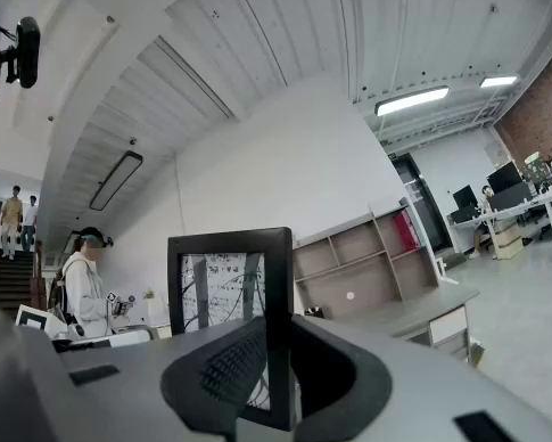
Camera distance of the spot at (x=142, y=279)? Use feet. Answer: 5.9ft
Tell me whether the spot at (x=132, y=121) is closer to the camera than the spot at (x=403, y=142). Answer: Yes
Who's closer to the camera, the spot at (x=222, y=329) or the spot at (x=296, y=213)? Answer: The spot at (x=222, y=329)
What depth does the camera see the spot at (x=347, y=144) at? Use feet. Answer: 4.1ft
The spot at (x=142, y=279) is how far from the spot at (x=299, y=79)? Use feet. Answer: 9.8ft
